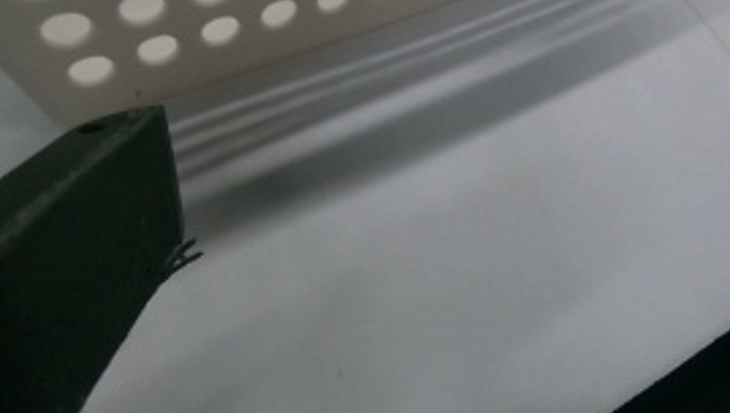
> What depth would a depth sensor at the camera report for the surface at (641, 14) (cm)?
18.6
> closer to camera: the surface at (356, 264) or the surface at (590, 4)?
surface at (356, 264)
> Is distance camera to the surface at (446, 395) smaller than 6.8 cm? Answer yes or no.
no
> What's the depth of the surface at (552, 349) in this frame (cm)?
14.2
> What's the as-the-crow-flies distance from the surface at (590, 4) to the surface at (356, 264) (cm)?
11.9
